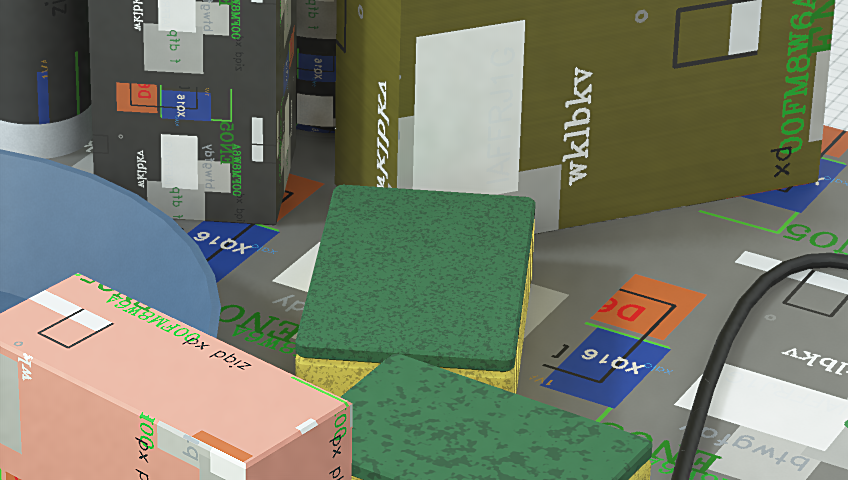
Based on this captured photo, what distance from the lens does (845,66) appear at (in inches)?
108.99

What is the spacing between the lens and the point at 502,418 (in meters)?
0.986

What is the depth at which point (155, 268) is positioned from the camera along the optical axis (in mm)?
1076

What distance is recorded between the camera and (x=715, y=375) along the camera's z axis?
3.533ft

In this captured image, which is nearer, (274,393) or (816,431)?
(274,393)

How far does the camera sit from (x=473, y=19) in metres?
1.113

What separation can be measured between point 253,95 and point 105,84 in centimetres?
5.4

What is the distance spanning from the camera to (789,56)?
1.175 m

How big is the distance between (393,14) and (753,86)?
0.495ft

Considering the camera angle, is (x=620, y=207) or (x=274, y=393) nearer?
(x=274, y=393)

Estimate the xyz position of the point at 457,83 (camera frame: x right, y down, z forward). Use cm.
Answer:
(1.2, -5.6, 112.3)

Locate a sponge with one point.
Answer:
(418,285)

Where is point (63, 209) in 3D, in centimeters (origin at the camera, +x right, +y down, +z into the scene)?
(-12.6, -1.1, 110.8)

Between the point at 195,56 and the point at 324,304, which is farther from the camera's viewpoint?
the point at 195,56

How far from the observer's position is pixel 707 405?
41.78 inches

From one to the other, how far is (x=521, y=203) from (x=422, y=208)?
3.6cm

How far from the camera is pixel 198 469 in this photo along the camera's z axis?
0.711 m

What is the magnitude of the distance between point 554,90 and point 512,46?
2.7cm
